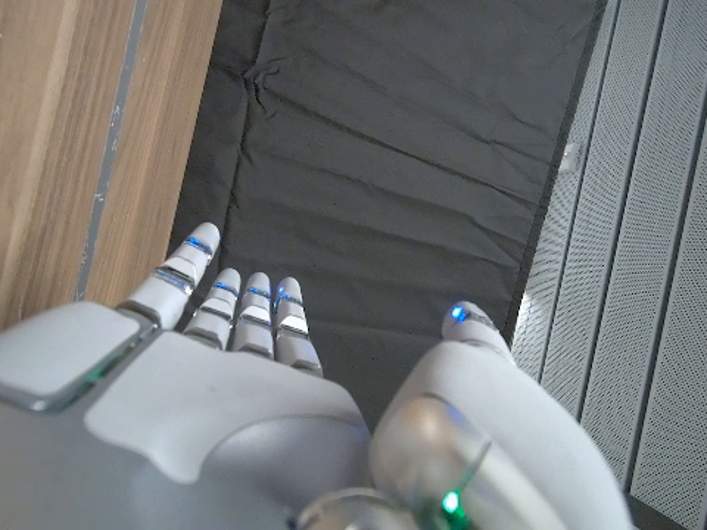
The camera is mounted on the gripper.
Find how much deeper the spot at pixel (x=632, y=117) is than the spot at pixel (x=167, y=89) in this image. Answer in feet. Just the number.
3.9
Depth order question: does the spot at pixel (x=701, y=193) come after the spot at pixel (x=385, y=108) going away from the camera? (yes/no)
Yes
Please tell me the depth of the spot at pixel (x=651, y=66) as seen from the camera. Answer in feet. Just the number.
4.9
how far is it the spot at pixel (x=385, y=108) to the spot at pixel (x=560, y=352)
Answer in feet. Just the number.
4.4
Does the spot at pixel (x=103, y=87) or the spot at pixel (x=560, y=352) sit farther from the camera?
spot at pixel (x=560, y=352)
